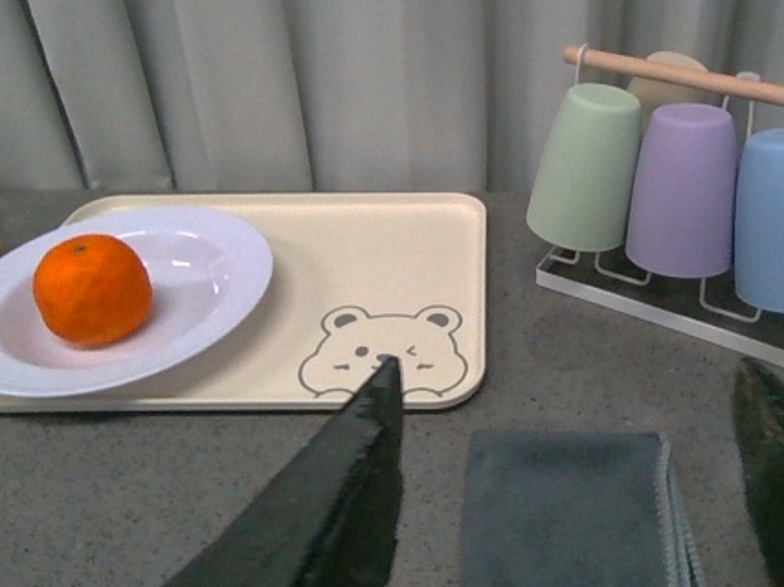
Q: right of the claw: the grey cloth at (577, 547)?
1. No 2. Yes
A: 2. Yes
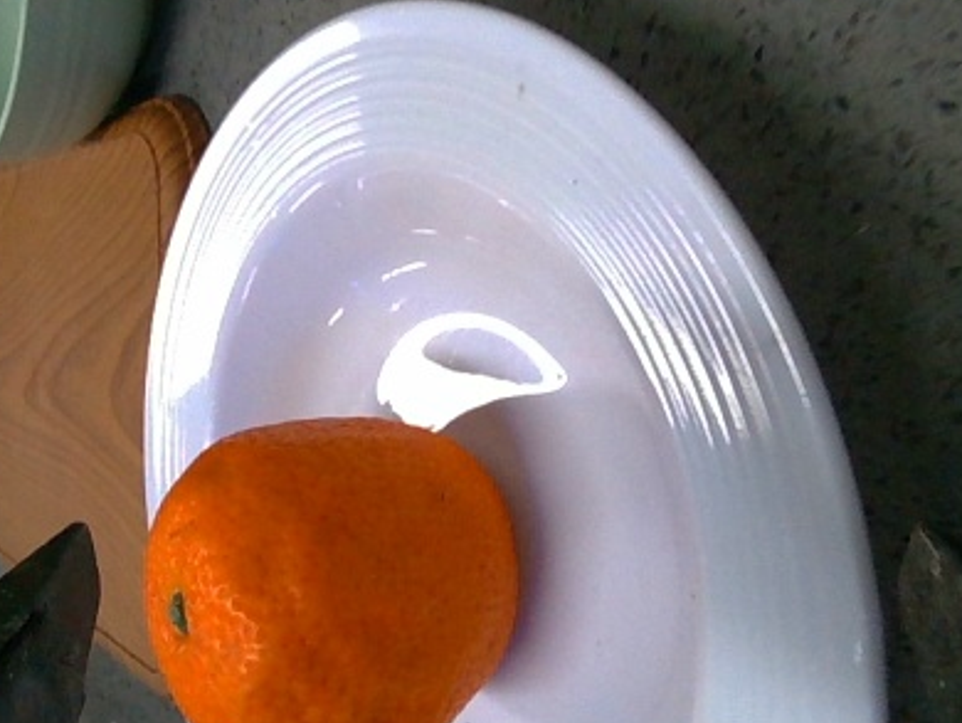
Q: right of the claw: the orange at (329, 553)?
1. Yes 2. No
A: 2. No
